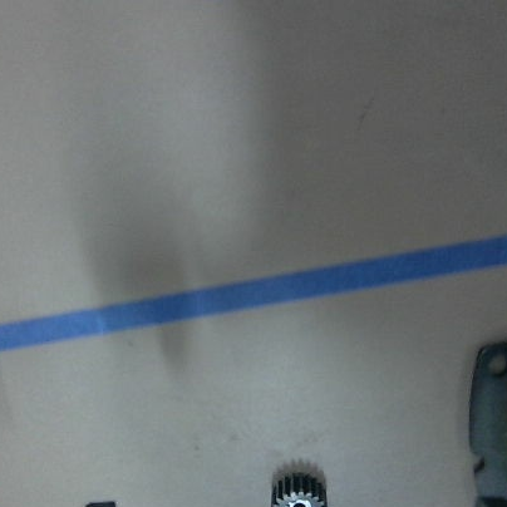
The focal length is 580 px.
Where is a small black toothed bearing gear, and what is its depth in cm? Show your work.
Location: (298, 492)
Opposite edges: (271, 504), (326, 504)
Apparent size = 326 - 271 = 55 px
Real size ≈ 2.1 cm
Distance = focal length * real size / apparent size = 580 * 2.1 / 55 = 22.1 cm
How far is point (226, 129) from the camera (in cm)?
18.5
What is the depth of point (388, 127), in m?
0.183
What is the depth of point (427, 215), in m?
0.191
